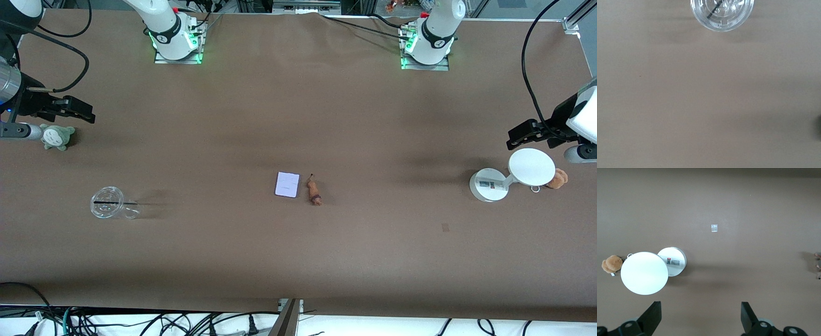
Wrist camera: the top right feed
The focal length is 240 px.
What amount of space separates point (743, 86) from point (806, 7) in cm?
21.1

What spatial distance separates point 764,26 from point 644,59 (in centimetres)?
27.2

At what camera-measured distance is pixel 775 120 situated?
590 millimetres

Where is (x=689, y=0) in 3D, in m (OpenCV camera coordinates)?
(-0.042, -0.175, 0.515)

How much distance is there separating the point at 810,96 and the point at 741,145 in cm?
19.7

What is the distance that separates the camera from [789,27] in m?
0.545

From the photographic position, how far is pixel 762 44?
1.799 ft

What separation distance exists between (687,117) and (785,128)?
0.236 meters

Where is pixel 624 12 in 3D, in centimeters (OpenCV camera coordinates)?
(-18.0, -15.3, 50.9)

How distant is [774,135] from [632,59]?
380 mm

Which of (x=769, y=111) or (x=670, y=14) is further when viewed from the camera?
(x=769, y=111)

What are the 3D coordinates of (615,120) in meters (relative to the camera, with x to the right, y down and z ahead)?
(-0.222, 0.087, 0.559)

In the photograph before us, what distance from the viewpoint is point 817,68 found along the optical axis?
1.871 ft

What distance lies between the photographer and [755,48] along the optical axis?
549mm

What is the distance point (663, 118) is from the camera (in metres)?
0.567

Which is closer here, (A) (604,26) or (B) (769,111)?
(A) (604,26)

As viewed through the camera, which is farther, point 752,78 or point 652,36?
point 752,78

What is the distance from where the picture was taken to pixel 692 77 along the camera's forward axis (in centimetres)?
55.2

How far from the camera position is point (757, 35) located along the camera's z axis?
0.543 m

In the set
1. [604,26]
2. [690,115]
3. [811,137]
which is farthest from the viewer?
[811,137]

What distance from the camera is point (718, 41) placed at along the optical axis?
0.539 meters

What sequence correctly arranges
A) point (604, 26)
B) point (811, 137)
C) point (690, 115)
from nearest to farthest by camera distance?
point (604, 26), point (690, 115), point (811, 137)

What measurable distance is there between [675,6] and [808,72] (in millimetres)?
331
